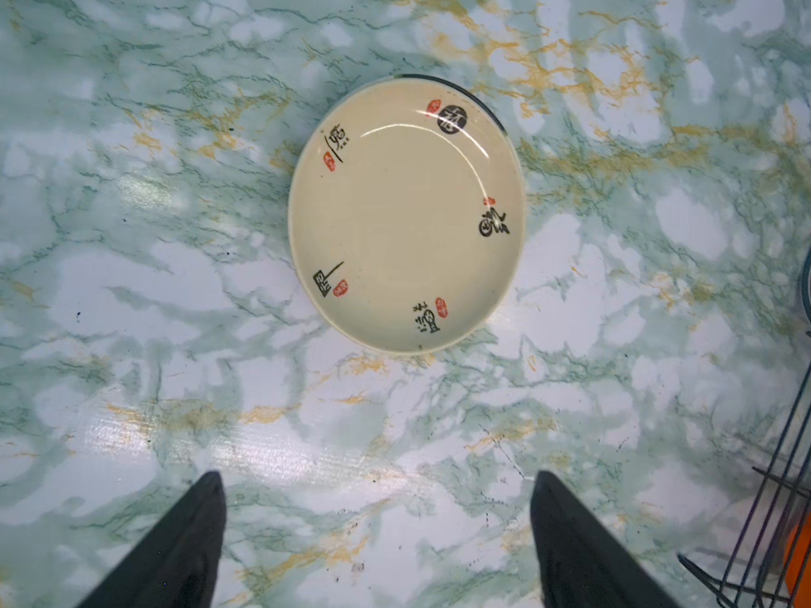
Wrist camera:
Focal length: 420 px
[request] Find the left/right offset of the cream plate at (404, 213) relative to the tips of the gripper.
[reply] 22 millimeters right, roughly.
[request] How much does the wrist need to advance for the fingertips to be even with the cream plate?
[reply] 186 millimeters ahead.
